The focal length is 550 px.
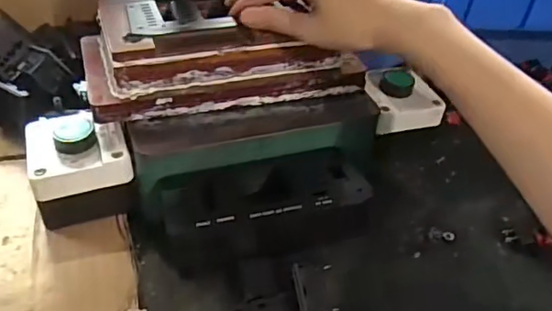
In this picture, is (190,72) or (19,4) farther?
(19,4)

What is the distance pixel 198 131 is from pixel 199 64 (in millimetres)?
50

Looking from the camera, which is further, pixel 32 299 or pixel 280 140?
pixel 280 140

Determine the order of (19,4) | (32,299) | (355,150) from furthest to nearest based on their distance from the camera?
(19,4), (355,150), (32,299)

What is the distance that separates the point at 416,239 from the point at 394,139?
0.372ft

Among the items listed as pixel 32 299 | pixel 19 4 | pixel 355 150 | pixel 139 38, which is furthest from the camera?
pixel 19 4

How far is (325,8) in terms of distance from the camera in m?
0.371

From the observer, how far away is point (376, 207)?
0.440 meters

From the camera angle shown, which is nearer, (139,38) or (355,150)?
(139,38)

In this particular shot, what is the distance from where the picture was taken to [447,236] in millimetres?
422

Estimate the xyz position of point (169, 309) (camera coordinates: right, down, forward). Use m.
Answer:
(-0.070, 0.101, 0.364)

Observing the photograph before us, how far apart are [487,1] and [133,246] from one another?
1.120ft

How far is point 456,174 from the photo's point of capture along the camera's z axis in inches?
18.83

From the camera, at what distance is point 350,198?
39.3cm

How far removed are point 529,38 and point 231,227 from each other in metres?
0.383

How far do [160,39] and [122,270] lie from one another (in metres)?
0.164

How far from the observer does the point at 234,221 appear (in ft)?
1.204

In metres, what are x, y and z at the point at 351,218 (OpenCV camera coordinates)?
(0.054, 0.045, 0.390)

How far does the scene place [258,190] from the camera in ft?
1.284

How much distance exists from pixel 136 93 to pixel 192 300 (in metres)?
0.150

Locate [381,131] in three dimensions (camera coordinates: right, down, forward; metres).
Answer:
(0.087, -0.020, 0.454)

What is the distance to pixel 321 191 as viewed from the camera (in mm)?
394

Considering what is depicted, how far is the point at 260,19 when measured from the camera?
0.395 meters
